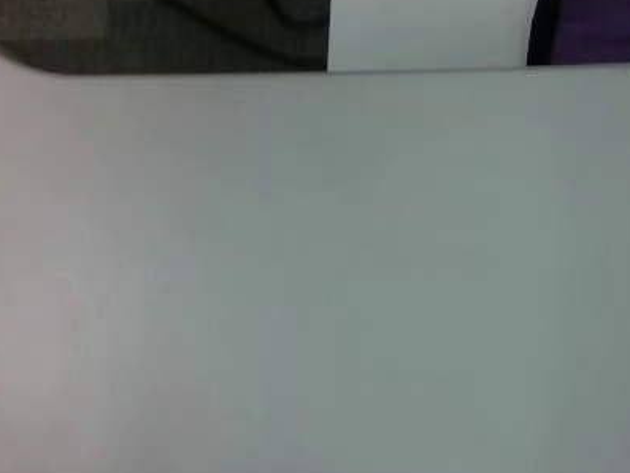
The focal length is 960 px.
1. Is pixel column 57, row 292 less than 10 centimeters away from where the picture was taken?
No.
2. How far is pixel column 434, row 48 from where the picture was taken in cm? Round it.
Approximately 71 centimeters.
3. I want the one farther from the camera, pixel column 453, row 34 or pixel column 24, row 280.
Pixel column 453, row 34.
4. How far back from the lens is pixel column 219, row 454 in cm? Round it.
Approximately 23 centimeters.
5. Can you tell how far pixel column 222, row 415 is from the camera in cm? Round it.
Approximately 23 centimeters.
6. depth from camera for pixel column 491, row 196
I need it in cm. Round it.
Approximately 22 centimeters.
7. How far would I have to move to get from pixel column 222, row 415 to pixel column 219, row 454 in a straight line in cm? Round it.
Approximately 1 centimeter.
